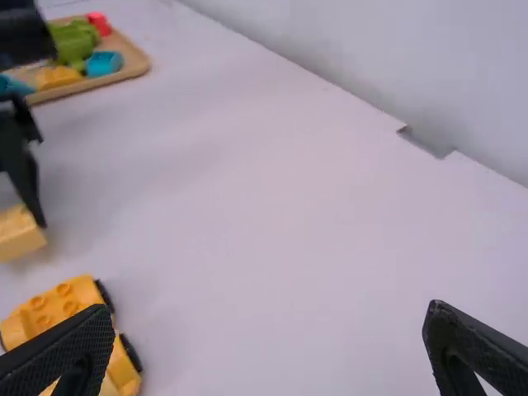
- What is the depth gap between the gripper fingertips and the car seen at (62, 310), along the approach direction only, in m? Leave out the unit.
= 0.087
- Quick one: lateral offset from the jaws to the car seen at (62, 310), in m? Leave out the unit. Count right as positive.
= -0.134
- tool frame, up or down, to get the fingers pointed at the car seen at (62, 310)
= down
